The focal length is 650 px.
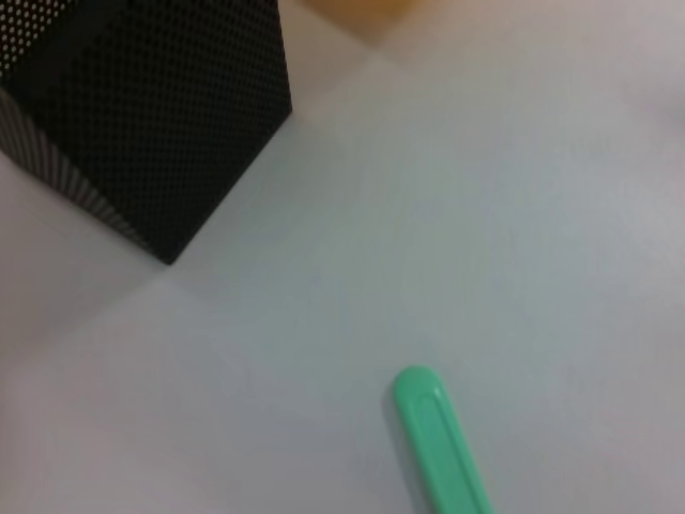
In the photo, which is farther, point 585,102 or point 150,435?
point 585,102

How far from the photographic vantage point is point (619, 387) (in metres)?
0.204

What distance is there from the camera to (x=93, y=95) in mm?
134

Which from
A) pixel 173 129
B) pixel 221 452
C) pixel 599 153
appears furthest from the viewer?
pixel 599 153

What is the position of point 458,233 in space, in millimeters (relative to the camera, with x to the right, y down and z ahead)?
(42, -9, 220)

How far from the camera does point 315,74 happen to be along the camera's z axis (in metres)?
0.239

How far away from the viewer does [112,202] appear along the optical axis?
0.165 m

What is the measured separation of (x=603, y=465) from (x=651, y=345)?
41 millimetres

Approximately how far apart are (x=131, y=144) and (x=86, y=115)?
0.021 metres

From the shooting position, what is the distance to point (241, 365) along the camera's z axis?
0.680 ft

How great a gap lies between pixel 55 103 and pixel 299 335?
109 mm

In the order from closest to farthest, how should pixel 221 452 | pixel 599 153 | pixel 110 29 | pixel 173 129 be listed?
pixel 110 29 < pixel 173 129 < pixel 221 452 < pixel 599 153

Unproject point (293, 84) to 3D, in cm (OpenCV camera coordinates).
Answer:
(-1.5, -6.4, 23.8)

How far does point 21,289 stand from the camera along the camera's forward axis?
0.706 feet

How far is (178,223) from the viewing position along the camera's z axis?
20.2 centimetres

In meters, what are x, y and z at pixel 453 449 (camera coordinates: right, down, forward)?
(0.035, 0.057, 0.195)

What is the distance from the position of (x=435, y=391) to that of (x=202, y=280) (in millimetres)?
83

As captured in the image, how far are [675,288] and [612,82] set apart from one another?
0.077 m

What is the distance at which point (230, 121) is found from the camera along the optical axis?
194 mm

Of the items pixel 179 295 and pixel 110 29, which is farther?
pixel 179 295

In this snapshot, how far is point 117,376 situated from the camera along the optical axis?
20.7 centimetres

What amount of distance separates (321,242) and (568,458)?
102mm

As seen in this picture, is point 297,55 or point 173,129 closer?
point 173,129
